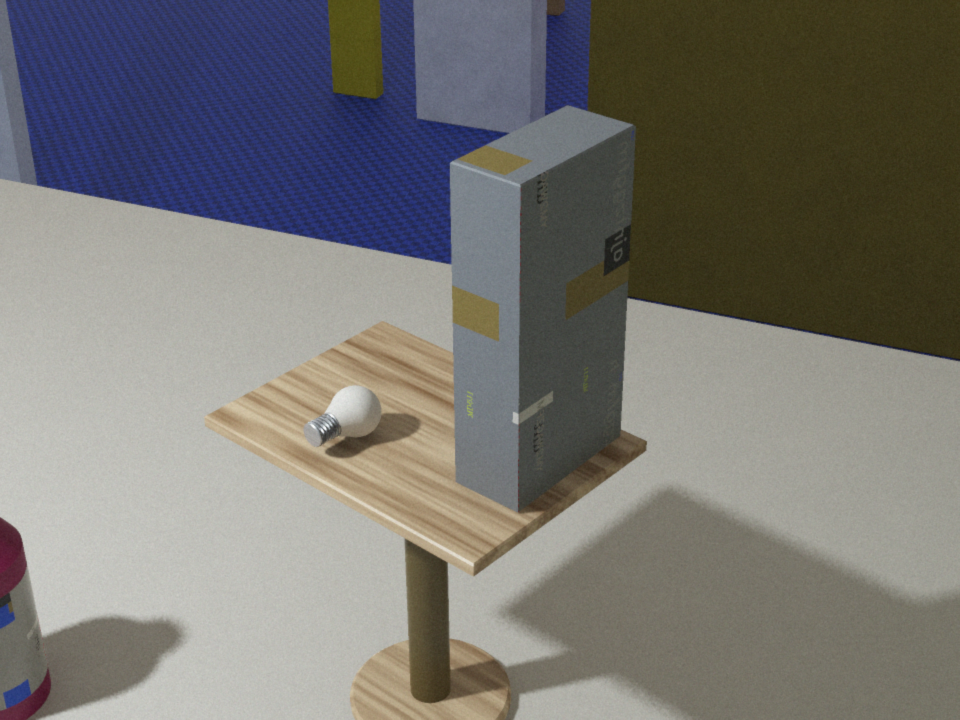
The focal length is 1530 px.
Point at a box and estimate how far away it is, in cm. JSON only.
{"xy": [539, 301], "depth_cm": 69.8}
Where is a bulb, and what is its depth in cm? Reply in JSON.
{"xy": [345, 416], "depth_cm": 78.6}
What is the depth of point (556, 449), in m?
0.755
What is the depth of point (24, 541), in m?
1.046
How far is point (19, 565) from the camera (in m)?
0.863
